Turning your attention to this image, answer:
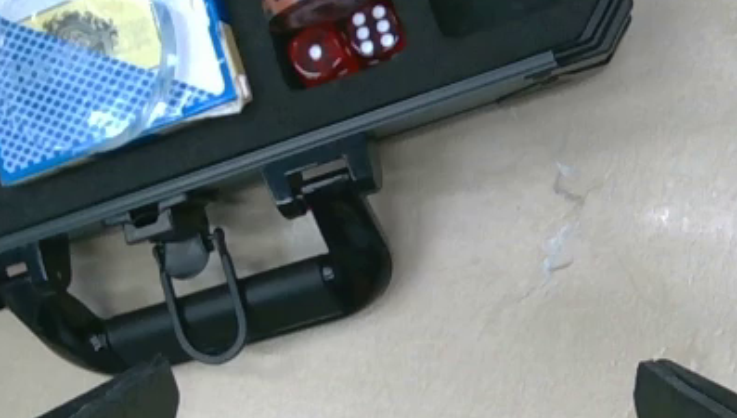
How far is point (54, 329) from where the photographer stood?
0.304 m

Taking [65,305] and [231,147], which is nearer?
[231,147]

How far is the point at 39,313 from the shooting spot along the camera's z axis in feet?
0.981

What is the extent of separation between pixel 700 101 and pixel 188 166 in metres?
0.175

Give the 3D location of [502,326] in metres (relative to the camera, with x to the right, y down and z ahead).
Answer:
(0.049, 0.042, 0.292)

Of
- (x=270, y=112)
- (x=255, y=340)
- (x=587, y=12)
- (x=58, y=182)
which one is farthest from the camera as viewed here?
(x=255, y=340)

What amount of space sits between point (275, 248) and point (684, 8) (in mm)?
173

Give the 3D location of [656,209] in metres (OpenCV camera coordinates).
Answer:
(0.101, 0.000, 0.277)

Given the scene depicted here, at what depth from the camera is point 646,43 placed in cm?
27.7

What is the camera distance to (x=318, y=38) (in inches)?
10.17

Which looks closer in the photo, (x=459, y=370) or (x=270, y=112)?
(x=270, y=112)

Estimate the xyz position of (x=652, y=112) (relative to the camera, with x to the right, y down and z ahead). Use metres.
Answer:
(0.100, -0.034, 0.277)

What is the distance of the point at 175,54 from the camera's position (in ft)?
0.842

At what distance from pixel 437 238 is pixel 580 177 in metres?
0.057

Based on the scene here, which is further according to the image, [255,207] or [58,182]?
[255,207]

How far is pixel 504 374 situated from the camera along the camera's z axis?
291 millimetres

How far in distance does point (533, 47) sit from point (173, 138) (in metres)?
0.119

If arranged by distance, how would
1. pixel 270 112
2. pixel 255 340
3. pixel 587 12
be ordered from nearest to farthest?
pixel 587 12
pixel 270 112
pixel 255 340

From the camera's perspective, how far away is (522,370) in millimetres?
289

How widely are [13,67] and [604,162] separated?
7.98 inches

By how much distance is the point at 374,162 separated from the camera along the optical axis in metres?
0.260

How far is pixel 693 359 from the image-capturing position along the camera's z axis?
27.4cm

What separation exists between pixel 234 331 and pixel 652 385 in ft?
0.618
